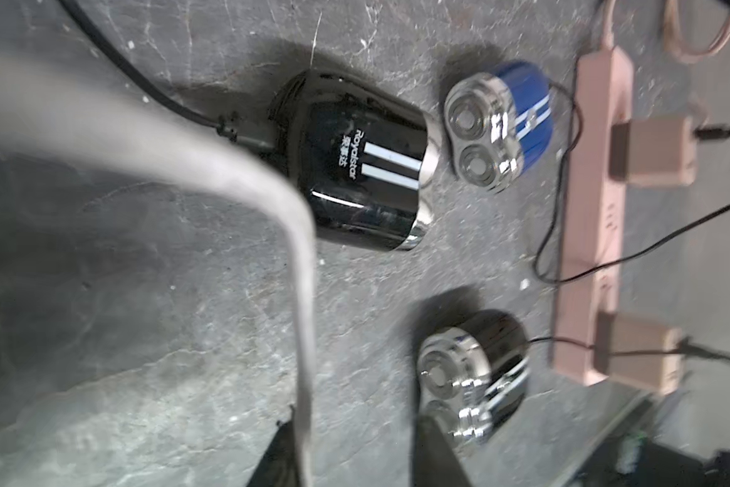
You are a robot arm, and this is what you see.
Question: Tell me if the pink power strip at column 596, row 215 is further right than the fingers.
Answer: yes

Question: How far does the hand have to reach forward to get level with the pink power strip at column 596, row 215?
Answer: 20.3cm

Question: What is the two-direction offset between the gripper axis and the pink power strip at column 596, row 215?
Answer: right: 17.2cm; down: 5.0cm

